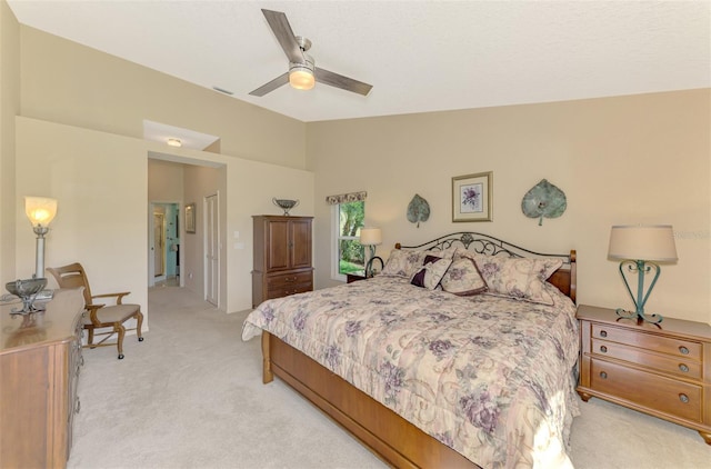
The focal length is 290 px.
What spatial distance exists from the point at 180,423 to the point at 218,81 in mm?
3691

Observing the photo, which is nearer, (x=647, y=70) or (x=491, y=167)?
(x=647, y=70)

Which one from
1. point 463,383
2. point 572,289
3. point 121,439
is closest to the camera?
point 463,383

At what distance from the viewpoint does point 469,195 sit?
368 cm

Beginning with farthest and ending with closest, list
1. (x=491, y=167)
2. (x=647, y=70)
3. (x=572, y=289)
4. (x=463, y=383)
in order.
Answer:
(x=491, y=167) → (x=572, y=289) → (x=647, y=70) → (x=463, y=383)

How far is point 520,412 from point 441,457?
0.53 m

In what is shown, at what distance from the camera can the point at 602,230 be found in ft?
9.20

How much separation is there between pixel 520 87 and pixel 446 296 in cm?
217

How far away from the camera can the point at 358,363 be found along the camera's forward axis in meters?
1.77

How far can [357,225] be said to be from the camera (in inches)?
203

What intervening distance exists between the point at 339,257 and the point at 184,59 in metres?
3.68

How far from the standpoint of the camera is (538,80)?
2.63m

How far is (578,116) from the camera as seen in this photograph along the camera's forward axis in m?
2.91

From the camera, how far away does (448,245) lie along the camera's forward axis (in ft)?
12.7

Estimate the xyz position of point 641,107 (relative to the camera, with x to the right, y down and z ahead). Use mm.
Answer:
(2617, -1164, 2613)

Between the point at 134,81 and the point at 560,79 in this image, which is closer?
the point at 560,79

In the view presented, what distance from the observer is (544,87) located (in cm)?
274

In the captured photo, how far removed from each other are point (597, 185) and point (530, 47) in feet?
5.14

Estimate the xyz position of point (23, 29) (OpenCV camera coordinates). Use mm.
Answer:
(-3743, -2314, 3225)

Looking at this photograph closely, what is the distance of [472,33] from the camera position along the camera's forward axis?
207 centimetres

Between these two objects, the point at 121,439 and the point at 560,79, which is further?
the point at 560,79

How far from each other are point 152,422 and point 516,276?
10.7 ft

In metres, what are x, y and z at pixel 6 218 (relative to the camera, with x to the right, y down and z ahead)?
(-3.47, -0.16, 2.84)
